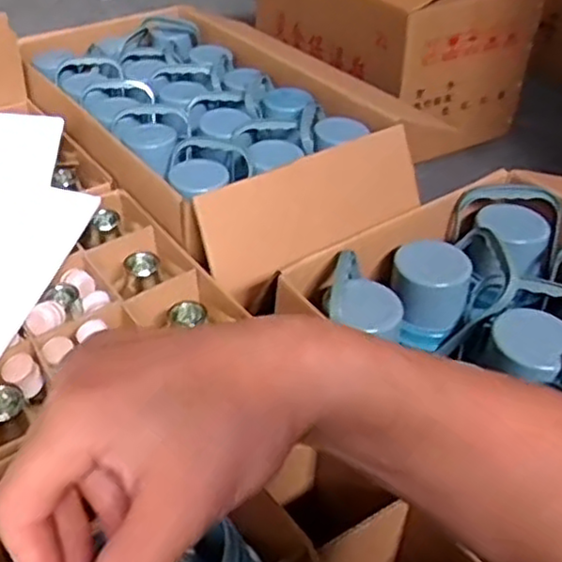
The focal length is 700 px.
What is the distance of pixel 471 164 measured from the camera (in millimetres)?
1819

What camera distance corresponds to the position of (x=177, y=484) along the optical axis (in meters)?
0.22

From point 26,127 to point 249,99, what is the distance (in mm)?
377

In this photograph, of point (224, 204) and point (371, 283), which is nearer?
point (371, 283)

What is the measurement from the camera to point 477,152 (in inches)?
72.28

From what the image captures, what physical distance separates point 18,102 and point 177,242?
1.680 ft

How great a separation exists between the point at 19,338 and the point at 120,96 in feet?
1.85

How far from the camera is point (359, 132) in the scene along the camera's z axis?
110.9 cm

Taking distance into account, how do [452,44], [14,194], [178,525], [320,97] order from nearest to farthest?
[178,525] < [14,194] < [320,97] < [452,44]

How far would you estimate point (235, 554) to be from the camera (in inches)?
9.47

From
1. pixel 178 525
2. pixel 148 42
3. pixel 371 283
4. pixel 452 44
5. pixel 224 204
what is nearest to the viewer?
pixel 178 525

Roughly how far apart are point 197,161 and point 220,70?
31.1cm

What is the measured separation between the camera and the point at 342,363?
0.25 m

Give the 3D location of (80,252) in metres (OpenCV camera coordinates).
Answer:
(-0.268, -0.037, 0.910)

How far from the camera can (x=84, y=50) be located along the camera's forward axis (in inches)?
50.44

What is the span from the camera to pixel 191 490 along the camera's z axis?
0.22m

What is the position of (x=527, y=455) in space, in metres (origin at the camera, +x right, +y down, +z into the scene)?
(0.093, 0.065, 0.290)

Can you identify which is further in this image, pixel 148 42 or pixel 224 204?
pixel 148 42

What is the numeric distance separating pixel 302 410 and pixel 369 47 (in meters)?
1.47

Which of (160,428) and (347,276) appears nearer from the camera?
(160,428)

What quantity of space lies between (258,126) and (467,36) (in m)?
0.72

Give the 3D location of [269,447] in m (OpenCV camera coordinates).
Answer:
(-0.004, 0.053, 0.234)

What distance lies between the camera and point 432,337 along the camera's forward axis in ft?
2.95
